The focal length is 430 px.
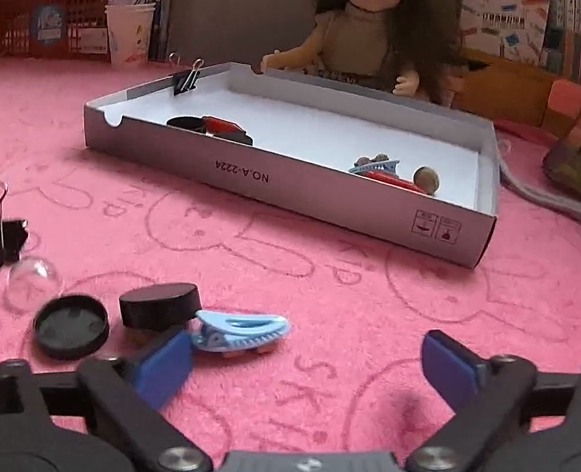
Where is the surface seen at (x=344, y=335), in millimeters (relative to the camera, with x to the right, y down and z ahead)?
(23, 43, 186)

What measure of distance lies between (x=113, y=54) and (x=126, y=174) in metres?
0.392

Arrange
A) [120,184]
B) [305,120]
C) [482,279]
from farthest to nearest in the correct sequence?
1. [305,120]
2. [120,184]
3. [482,279]

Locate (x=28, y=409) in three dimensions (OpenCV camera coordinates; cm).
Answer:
(-4.9, 3.2, 6.7)

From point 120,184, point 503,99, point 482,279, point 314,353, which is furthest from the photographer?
point 503,99

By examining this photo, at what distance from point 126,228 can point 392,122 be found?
0.302 meters

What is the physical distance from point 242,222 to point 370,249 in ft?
0.247

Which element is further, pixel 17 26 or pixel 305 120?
pixel 17 26

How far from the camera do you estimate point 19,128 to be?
35.3 cm

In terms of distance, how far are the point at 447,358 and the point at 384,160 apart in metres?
0.229

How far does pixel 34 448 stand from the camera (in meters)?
0.053

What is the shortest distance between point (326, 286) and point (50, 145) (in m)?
0.264

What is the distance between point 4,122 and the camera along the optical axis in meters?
0.367

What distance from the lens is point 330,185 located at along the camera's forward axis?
248 millimetres

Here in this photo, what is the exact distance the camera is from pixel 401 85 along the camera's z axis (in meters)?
0.421

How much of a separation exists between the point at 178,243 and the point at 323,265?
0.257 ft

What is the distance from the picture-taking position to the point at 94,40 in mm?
629

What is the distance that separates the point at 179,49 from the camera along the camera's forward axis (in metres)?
0.612

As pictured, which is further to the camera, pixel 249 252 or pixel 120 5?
pixel 120 5

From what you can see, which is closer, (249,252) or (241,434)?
(241,434)

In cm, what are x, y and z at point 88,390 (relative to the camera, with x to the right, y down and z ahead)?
(-4.1, 3.1, 7.8)

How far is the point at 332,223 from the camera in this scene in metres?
0.259

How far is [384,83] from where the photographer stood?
1.558ft
